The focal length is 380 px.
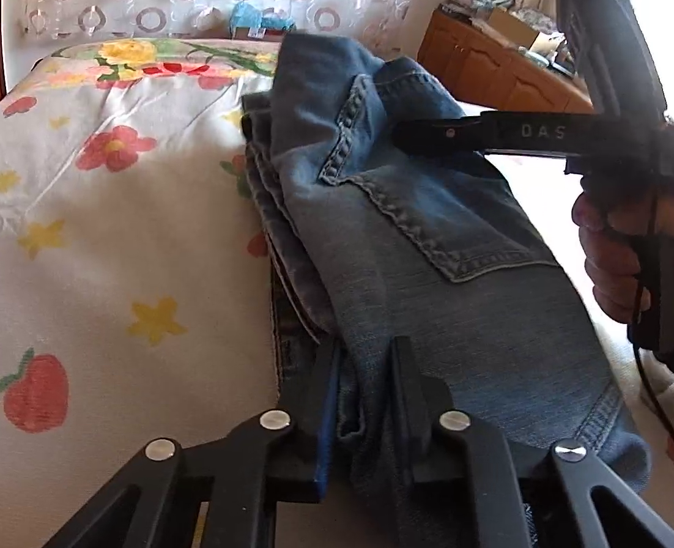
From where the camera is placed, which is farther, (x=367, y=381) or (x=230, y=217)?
(x=230, y=217)

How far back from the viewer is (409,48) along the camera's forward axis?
1930 millimetres

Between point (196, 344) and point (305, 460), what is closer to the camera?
point (305, 460)

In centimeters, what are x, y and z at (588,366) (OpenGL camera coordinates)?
(10.1, -3.9, -12.7)

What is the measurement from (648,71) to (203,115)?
0.297 m

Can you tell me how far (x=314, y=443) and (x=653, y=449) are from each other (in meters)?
0.219

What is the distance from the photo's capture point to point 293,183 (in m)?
0.158

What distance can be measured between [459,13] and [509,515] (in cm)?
226.2

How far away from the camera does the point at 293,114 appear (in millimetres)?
176

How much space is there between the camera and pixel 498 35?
1.462m

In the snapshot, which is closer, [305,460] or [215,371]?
[305,460]

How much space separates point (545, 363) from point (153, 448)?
0.433 ft

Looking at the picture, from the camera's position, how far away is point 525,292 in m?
0.146

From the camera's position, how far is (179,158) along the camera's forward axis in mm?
227

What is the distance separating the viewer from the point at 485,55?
153.1 centimetres

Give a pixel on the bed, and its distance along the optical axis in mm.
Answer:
(70, 214), 175 mm

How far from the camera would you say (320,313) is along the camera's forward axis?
0.135 m

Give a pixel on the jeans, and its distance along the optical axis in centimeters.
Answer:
[437,238], 15.5 centimeters

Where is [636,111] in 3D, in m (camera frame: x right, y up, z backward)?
(0.144, 0.078, -0.129)
